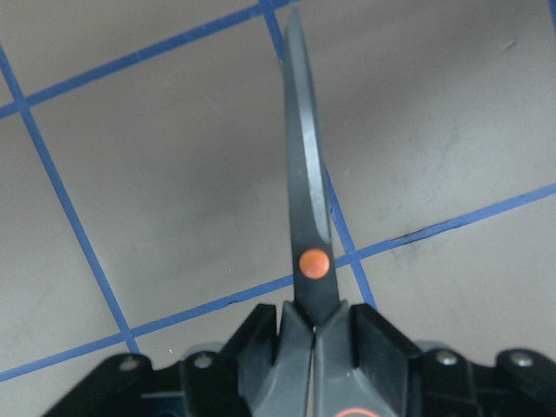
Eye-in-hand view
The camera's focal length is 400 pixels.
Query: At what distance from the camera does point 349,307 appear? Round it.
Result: Around 14 cm
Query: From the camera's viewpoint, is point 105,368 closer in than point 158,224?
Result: Yep
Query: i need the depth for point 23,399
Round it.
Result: Around 41 cm
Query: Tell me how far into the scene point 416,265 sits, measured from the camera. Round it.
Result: Around 39 cm
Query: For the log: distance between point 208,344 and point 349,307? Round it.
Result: Around 30 cm
